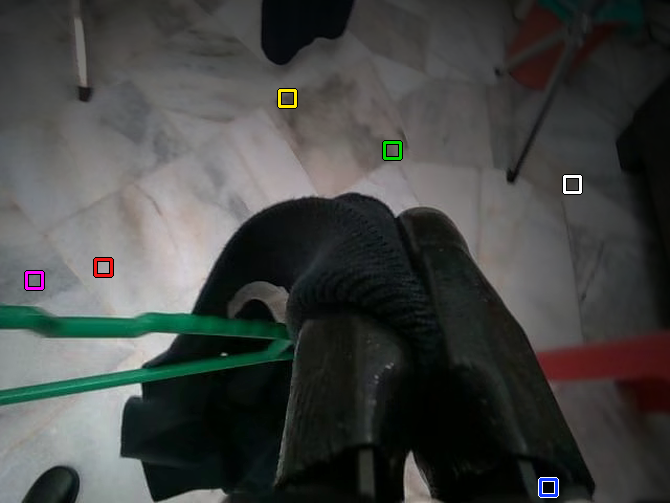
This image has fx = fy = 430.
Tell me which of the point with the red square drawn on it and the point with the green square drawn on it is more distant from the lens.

The point with the green square drawn on it

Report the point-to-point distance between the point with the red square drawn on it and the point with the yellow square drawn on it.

59.7 centimeters

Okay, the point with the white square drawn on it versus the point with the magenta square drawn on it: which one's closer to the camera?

The point with the magenta square drawn on it

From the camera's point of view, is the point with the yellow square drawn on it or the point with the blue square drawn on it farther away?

The point with the yellow square drawn on it

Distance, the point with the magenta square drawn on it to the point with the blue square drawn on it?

95.1 centimeters

